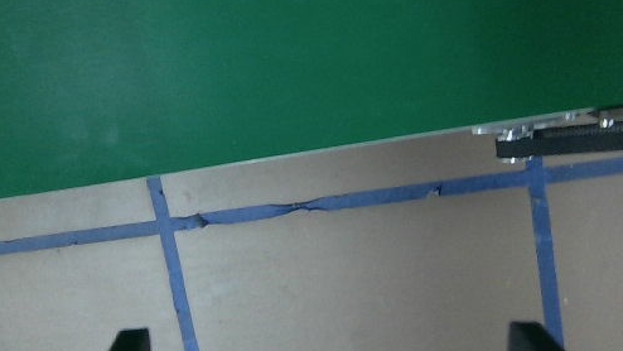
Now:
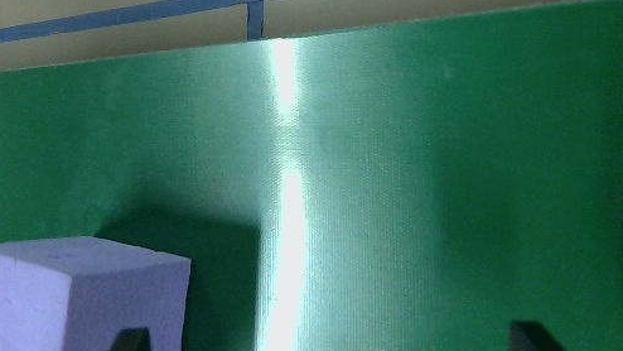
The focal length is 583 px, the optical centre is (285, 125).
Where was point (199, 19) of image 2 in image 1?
out of view
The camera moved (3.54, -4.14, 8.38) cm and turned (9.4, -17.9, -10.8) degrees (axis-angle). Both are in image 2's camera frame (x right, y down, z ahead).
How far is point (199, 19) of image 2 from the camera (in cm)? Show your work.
Same point in image 1: out of view, so can't triangulate
Depth ≈ 32.8 cm
